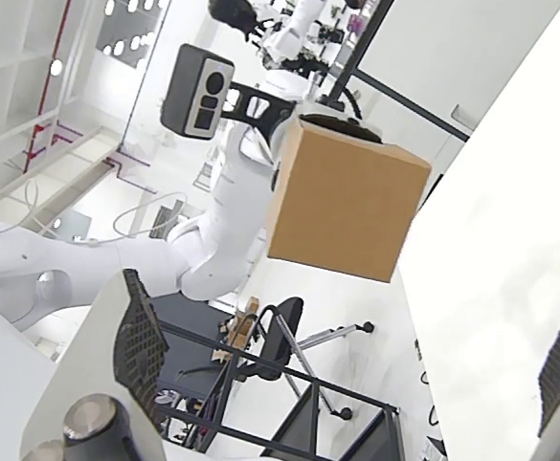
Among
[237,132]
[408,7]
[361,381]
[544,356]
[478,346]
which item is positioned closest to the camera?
[544,356]

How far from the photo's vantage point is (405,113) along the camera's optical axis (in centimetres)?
101.0

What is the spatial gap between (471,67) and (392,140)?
23.5cm

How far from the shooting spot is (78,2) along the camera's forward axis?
6.64 metres

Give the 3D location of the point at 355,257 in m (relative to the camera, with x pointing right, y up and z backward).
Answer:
(0.044, -0.018, -0.289)

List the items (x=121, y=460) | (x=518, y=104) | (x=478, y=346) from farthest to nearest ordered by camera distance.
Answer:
(x=518, y=104) > (x=478, y=346) > (x=121, y=460)

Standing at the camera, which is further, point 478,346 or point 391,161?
point 478,346

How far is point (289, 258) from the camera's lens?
0.952 feet

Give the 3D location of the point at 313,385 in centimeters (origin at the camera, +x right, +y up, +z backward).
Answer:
(10.1, -56.2, -166.0)

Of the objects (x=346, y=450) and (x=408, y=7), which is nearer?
(x=408, y=7)

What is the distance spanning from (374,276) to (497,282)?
0.29m

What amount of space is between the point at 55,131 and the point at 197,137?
730.4cm

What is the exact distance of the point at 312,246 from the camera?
0.940ft

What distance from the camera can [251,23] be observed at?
2.22 meters

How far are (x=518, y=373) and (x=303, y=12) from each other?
5.853 ft

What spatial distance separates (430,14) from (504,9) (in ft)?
0.50

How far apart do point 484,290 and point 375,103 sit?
0.59 meters

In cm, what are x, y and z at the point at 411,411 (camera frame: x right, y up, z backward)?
(50.1, -74.0, -178.5)

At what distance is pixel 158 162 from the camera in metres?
7.10

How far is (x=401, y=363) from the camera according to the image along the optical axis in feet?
6.67

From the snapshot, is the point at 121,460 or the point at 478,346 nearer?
the point at 121,460

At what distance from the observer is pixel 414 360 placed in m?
1.95

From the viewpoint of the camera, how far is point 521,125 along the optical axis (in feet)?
2.02
